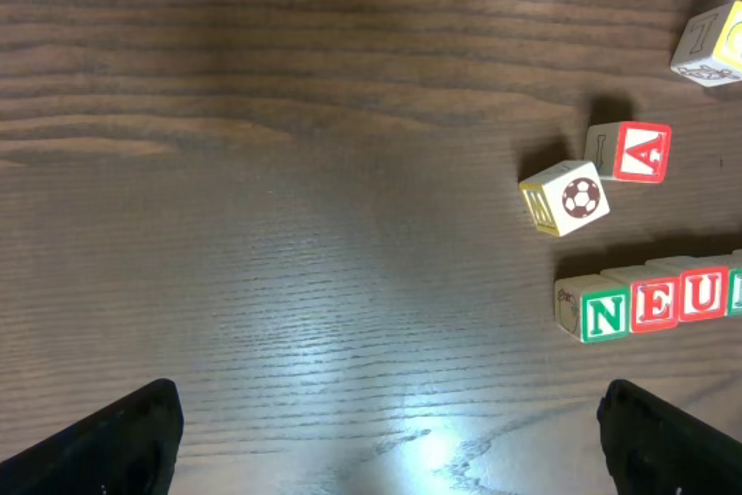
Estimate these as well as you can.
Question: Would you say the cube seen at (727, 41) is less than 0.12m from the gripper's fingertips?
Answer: no

